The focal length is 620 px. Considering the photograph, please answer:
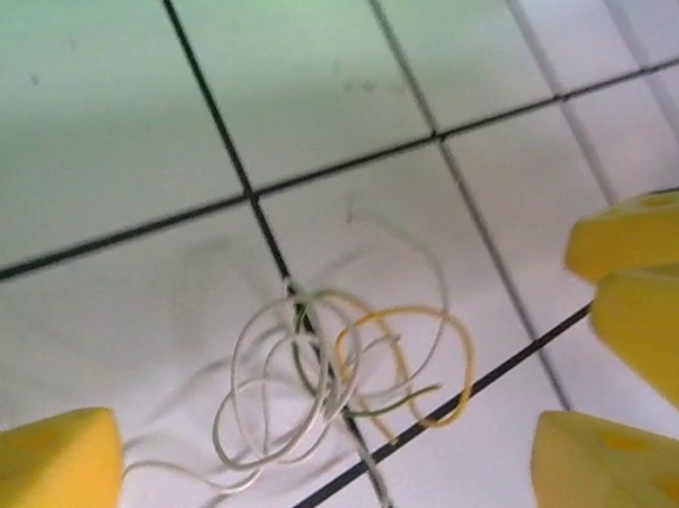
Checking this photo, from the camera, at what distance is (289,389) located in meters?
0.207

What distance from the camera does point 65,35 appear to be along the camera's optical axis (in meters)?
0.197

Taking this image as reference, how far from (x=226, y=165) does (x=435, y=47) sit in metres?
0.131

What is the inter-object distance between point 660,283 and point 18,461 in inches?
4.75

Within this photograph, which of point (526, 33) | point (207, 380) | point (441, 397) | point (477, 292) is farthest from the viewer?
point (526, 33)

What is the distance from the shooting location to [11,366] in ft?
0.545

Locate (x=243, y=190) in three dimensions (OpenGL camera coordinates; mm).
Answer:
(-34, 23, -217)

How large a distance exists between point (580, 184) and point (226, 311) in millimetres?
207

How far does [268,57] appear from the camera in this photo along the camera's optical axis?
23.8 centimetres

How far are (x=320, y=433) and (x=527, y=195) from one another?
15.6 cm

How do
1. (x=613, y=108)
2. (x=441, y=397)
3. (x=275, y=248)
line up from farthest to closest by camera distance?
(x=613, y=108), (x=441, y=397), (x=275, y=248)

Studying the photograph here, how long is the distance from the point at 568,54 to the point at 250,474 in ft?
0.938

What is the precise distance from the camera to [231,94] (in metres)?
0.225

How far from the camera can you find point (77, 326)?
0.177m

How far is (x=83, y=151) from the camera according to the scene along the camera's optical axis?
19.1 cm

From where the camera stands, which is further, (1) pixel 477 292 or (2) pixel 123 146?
(1) pixel 477 292

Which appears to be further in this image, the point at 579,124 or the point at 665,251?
the point at 579,124

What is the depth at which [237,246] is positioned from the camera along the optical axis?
0.211m

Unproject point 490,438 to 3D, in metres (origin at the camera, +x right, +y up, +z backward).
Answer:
(0.058, -0.071, -0.245)

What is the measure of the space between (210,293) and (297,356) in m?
0.036

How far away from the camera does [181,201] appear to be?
0.669 ft

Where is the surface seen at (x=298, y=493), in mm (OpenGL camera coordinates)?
(-13, -75, -199)

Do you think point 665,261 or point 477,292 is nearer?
point 665,261
